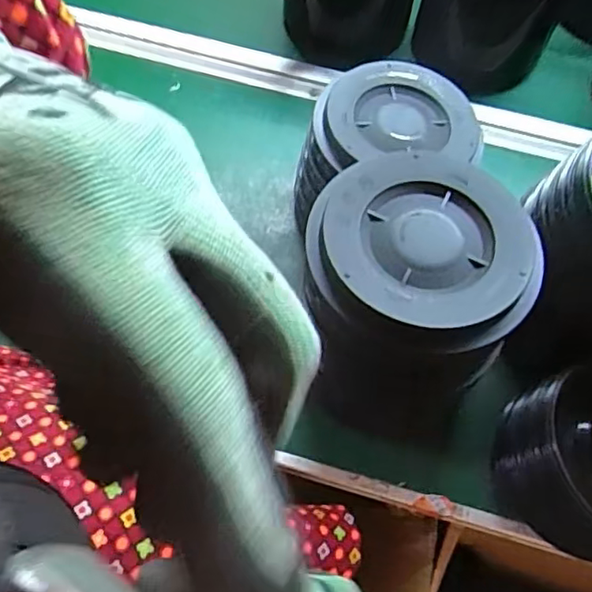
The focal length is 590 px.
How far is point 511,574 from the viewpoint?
605mm

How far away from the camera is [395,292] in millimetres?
289

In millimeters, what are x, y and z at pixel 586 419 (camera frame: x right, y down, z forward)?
(192, 81, 390)

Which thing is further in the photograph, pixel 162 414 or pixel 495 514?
pixel 495 514

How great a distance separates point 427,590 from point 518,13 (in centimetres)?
52.5

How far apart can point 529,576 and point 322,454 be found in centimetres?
33.8

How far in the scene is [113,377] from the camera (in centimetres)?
8.7

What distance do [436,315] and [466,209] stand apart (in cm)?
7.3

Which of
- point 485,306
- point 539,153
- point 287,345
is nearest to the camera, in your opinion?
point 287,345

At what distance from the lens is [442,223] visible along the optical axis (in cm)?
31.6

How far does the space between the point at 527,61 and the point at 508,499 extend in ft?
1.421

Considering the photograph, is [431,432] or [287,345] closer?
[287,345]

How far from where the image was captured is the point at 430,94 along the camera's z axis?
43.2 cm

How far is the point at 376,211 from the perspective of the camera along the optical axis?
1.040 ft

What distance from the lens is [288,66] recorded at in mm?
572

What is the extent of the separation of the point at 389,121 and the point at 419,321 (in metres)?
0.199

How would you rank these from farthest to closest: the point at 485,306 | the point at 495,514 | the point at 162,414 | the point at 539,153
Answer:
1. the point at 539,153
2. the point at 495,514
3. the point at 485,306
4. the point at 162,414

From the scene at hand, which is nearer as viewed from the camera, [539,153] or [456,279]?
[456,279]

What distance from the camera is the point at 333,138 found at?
0.403 meters

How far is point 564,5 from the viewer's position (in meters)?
0.580

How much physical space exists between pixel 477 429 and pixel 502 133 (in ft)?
0.947

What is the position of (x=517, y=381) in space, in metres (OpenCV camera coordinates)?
(0.157, 0.061, 0.420)

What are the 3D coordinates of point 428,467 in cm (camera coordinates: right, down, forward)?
(9.0, 11.7, 40.5)
